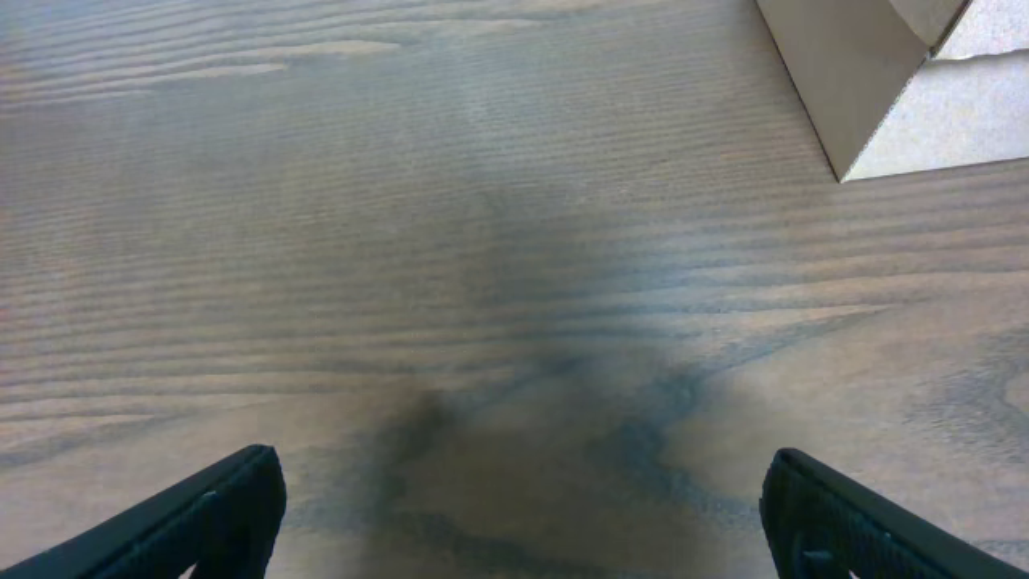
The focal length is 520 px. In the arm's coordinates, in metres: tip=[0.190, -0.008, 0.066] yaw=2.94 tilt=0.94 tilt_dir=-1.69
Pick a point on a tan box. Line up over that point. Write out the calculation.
Tan box: at (909, 66)
Spot straight below the gripper: (540, 512)
Error right in the picture ~ 0.117 m
Error up in the picture ~ 0.119 m
Picture right, in the arm's axes = (cos(yaw), sin(yaw)) = (cos(2.94), sin(2.94)) = (-0.980, 0.200)
Picture up, in the arm's axes = (-sin(yaw), cos(yaw)) = (-0.200, -0.980)
Move = error right * picture right + error up * picture up = 0.117 * (-0.980, 0.200) + 0.119 * (-0.200, -0.980) = (-0.138, -0.093) m
Target = tip + move = (0.190, -0.008) + (-0.138, -0.093) = (0.052, -0.101) m
Distance to move = sqrt((-0.138)**2 + (-0.093)**2) = 0.166 m
Lined up before the move (within 0.02 m)? 0.166 >= 0.02, so no
